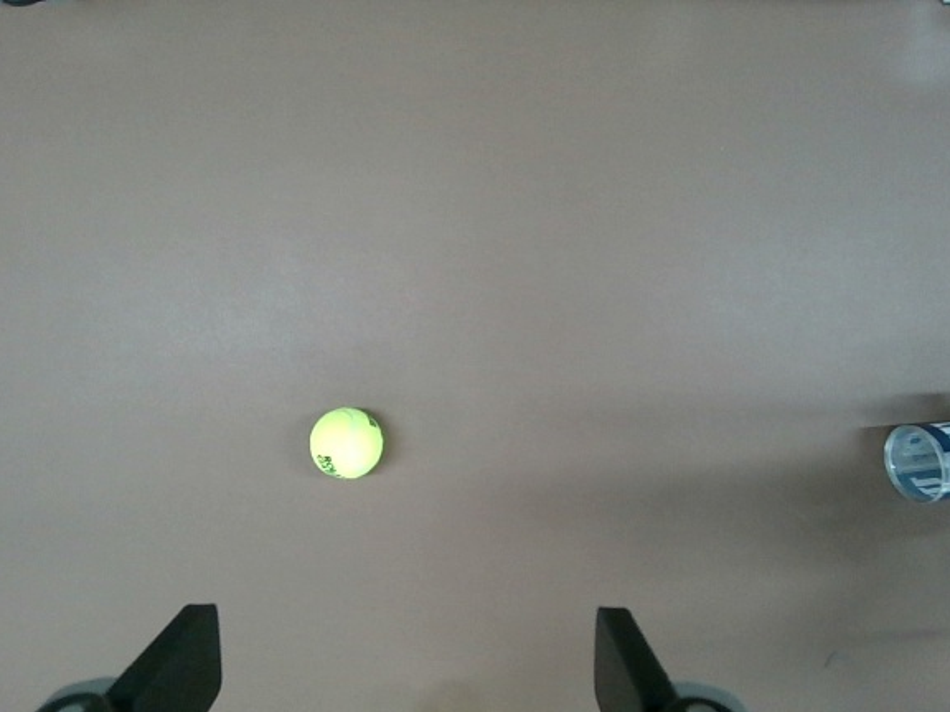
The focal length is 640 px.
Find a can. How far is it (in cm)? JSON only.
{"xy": [924, 463], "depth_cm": 60.3}
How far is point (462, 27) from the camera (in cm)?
61.6
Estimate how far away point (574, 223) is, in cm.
62.8
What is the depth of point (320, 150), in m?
0.63
